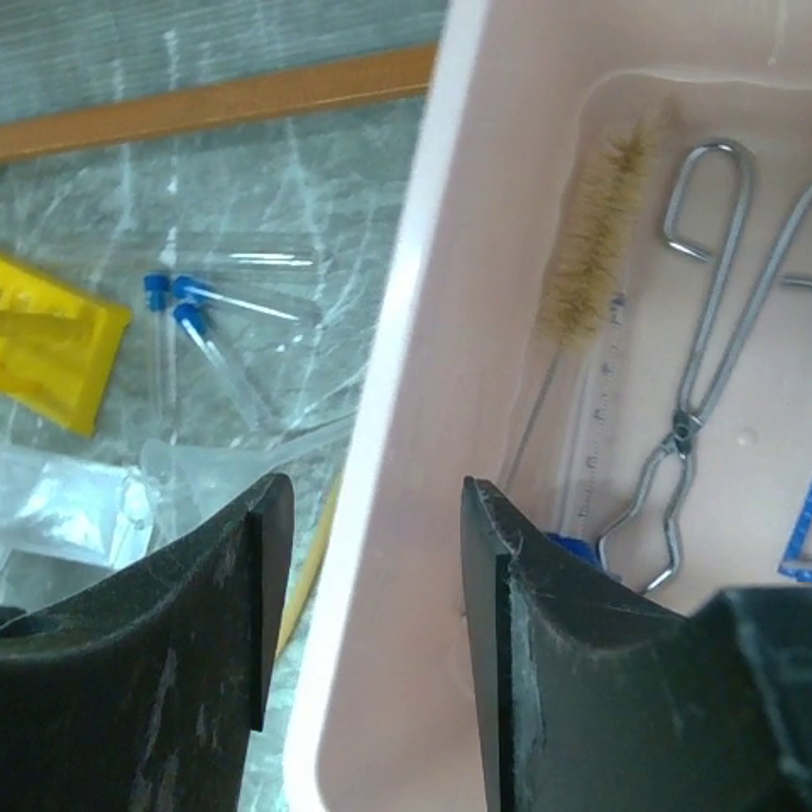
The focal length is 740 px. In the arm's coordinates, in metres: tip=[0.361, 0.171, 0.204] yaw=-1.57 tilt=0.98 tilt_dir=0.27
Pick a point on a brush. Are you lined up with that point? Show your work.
Brush: pixel (596, 237)
Going straight down, the gripper lands at: (543, 469)
Offset right in the picture ~ 0.026 m
Offset up in the picture ~ 0.090 m
Picture right, in the arm's axes = (cos(yaw), sin(yaw)) = (cos(-1.57), sin(-1.57)) = (0.001, -1.000)
Picture up, in the arm's axes = (-sin(yaw), cos(yaw)) = (1.000, 0.001)
Move = offset right * picture right + offset up * picture up = 0.026 * (0.001, -1.000) + 0.090 * (1.000, 0.001) = (0.090, -0.026) m
Target = tip + move = (0.361, 0.171) + (0.090, -0.026) = (0.451, 0.145) m
Length of the move = sqrt(0.090**2 + (-0.026)**2) = 0.094 m
Lined up (within 0.02 m)? 0.094 >= 0.02, so no
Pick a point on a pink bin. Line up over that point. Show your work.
Pink bin: pixel (418, 305)
Going straight down, the gripper lands at: (543, 469)
Offset right in the picture ~ -0.009 m
Offset up in the picture ~ 0.048 m
Picture right, in the arm's axes = (cos(yaw), sin(yaw)) = (cos(-1.57), sin(-1.57)) = (0.001, -1.000)
Picture up, in the arm's axes = (-sin(yaw), cos(yaw)) = (1.000, 0.001)
Move = offset right * picture right + offset up * picture up = -0.009 * (0.001, -1.000) + 0.048 * (1.000, 0.001) = (0.048, 0.009) m
Target = tip + move = (0.361, 0.171) + (0.048, 0.009) = (0.409, 0.180) m
Length of the move = sqrt(0.048**2 + 0.009**2) = 0.049 m
Lined up to begin with (within 0.02 m)? 0.049 >= 0.02, so no
